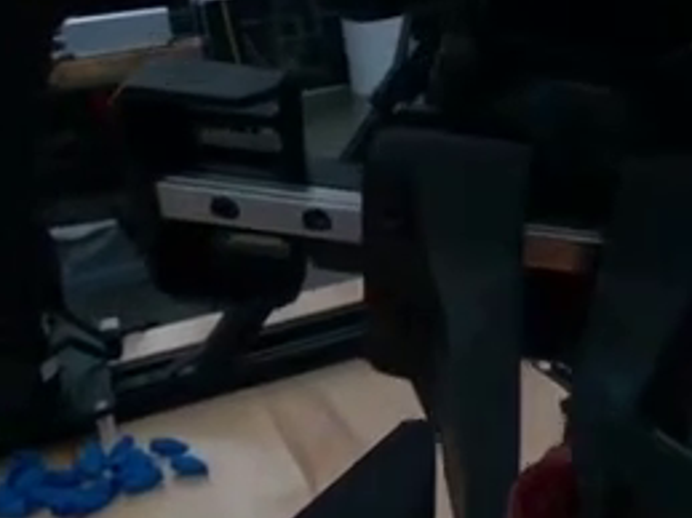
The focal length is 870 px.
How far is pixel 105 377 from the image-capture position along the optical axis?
678 mm

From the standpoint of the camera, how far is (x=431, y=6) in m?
0.257

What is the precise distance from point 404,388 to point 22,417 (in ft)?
0.895

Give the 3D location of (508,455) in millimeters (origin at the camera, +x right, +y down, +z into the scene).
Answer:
(25, 30, 130)

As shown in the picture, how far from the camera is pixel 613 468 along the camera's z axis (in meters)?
0.089

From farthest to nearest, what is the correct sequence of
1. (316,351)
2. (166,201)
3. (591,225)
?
1. (316,351)
2. (166,201)
3. (591,225)

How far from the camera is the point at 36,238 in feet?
1.963

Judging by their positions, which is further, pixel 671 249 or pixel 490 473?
pixel 671 249

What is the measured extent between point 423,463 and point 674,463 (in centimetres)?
2.6

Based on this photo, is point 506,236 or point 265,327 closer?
point 506,236

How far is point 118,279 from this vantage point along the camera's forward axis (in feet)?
9.407

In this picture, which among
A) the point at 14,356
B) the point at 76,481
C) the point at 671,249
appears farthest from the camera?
the point at 14,356

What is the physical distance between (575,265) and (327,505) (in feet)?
0.361

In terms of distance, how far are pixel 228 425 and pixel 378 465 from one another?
564 mm

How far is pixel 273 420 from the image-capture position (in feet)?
2.080

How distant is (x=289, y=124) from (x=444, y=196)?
0.156 ft

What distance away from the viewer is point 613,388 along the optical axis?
0.138m

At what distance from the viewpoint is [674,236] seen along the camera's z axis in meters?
0.152

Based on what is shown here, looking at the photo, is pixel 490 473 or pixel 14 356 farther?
pixel 14 356

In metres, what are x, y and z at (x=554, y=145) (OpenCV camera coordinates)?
(0.044, -0.024, 0.178)

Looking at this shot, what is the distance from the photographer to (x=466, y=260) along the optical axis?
15.5 centimetres

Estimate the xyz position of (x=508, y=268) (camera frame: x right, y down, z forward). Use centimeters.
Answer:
(2.9, 0.2, 15.3)

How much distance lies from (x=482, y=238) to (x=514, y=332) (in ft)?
0.066
